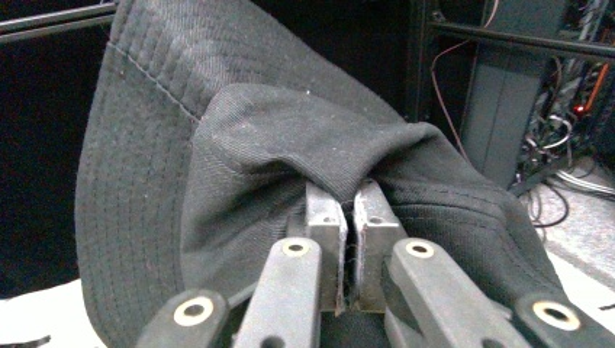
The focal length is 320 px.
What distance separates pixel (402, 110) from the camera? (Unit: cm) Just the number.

150.1

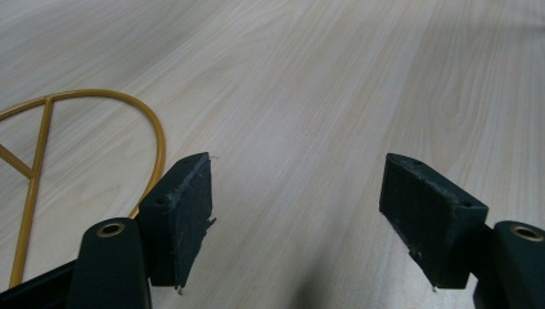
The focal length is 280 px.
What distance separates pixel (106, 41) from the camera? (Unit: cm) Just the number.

27.0

